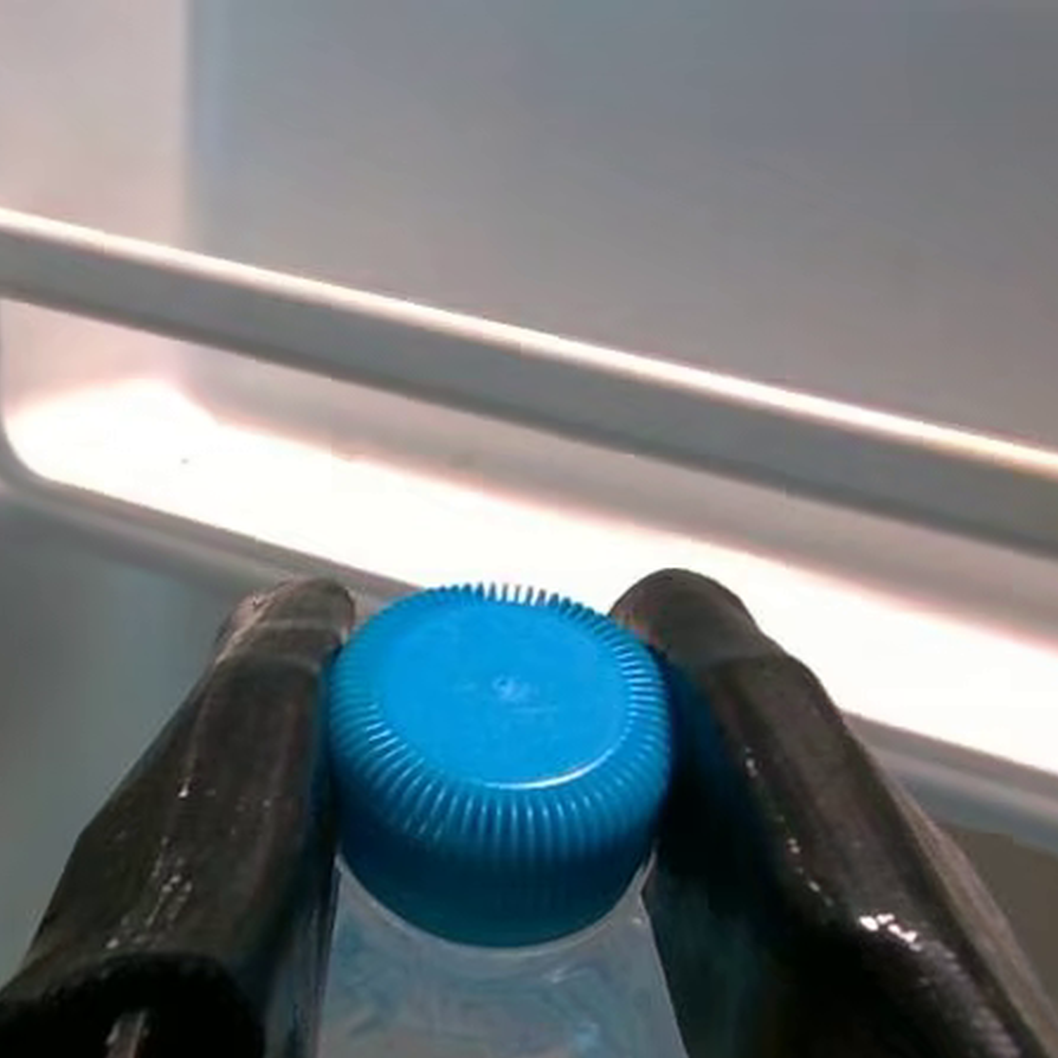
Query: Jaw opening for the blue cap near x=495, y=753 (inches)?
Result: about 1.0 in
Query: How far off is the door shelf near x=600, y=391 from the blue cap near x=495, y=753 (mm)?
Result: about 93 mm
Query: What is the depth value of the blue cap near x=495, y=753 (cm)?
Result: about 7.2 cm
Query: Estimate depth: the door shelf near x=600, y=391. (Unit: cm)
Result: about 15.2 cm
